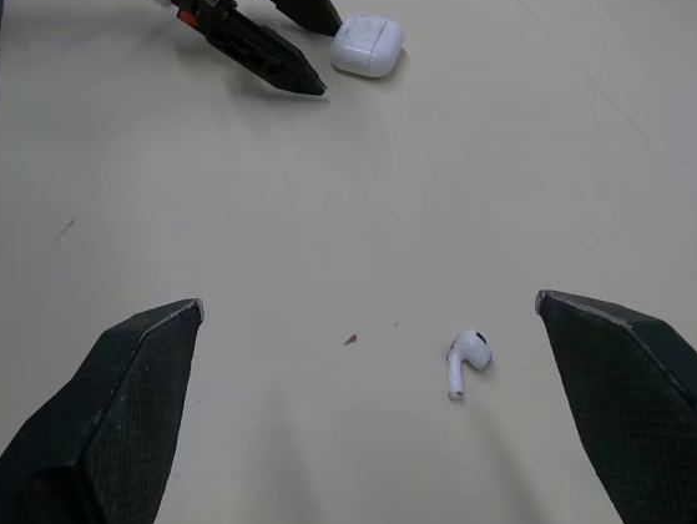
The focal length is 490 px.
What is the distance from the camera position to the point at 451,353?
202mm

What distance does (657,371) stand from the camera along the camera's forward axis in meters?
0.067

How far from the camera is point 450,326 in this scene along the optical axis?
0.216 metres

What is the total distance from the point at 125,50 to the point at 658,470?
359mm

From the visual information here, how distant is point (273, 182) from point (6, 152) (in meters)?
0.158

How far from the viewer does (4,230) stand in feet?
0.786

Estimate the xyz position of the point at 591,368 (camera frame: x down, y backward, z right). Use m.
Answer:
(0.018, -0.084, 0.042)

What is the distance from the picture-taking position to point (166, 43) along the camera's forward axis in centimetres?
32.5

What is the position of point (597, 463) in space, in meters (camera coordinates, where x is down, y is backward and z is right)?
(0.034, -0.082, 0.042)

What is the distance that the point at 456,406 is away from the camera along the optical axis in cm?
19.5

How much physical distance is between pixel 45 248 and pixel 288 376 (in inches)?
5.55

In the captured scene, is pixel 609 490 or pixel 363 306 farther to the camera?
pixel 363 306

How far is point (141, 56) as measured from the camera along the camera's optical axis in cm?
31.5

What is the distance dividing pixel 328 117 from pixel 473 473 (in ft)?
0.685

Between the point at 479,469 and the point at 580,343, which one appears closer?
the point at 580,343

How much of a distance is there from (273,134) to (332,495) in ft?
0.645

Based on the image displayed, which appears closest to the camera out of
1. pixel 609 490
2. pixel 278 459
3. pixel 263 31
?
pixel 609 490

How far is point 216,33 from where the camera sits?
0.288 metres

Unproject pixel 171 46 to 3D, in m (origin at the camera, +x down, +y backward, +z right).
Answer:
(-0.146, -0.323, -0.120)

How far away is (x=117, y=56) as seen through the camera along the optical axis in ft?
1.032

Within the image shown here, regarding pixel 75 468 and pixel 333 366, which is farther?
pixel 333 366

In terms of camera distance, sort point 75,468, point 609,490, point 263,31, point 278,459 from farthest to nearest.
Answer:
point 263,31 → point 278,459 → point 609,490 → point 75,468

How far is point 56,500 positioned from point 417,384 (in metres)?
0.160
